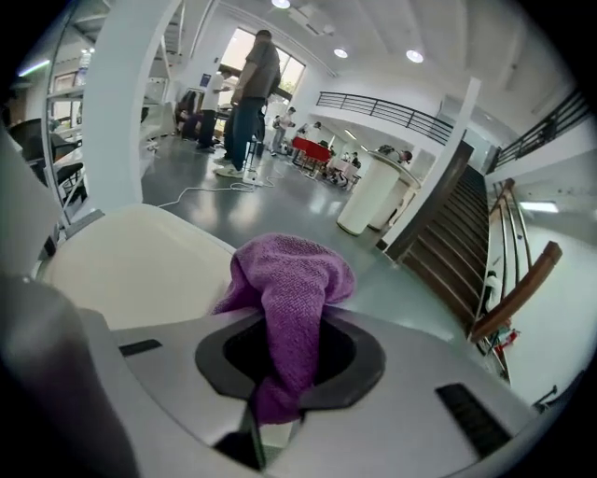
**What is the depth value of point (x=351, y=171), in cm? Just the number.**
358.8

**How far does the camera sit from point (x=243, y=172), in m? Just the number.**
1.725

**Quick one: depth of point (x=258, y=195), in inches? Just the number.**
51.7

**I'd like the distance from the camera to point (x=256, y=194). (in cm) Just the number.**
131.5

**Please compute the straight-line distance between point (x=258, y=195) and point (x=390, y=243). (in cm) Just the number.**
137.4

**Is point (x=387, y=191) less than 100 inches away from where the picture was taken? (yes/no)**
Yes.

